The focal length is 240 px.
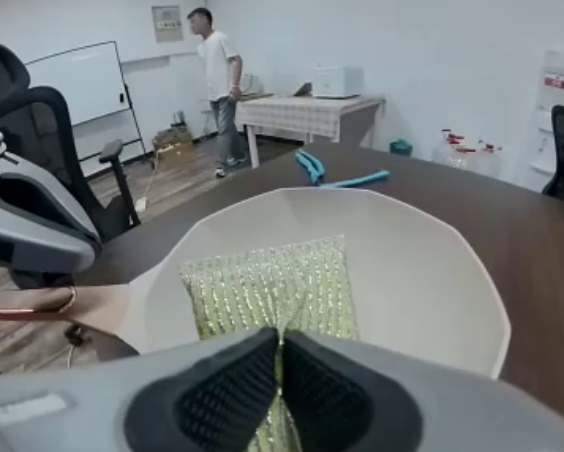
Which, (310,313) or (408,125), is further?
(408,125)

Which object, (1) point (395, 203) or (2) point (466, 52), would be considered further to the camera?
(2) point (466, 52)

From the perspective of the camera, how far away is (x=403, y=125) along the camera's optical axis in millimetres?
2242

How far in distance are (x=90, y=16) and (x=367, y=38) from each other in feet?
11.28

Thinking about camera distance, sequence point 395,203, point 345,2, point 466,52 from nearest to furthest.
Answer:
1. point 395,203
2. point 466,52
3. point 345,2

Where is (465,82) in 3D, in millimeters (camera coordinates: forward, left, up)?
(1678, -1699, 1281)

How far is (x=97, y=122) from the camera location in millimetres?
2453

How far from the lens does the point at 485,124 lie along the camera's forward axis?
1.70 metres

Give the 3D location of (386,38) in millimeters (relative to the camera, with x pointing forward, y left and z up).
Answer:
(1905, -1068, 1860)

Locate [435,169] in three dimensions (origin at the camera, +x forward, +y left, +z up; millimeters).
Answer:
(567, -408, 144)

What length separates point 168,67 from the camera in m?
2.96

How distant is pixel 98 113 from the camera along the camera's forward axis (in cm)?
235.6

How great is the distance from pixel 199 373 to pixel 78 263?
13.0cm

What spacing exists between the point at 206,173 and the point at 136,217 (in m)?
1.79

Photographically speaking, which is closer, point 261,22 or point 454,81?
point 454,81

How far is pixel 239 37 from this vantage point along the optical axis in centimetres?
289.5

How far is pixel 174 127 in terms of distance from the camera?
10.685 ft

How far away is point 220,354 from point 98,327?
147mm

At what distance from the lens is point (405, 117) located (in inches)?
86.41

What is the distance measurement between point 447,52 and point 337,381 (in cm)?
272.4

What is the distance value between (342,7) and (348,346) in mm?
3105

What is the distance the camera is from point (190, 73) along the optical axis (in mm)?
3259

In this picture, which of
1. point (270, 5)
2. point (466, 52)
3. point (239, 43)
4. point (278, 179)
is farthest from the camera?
point (239, 43)
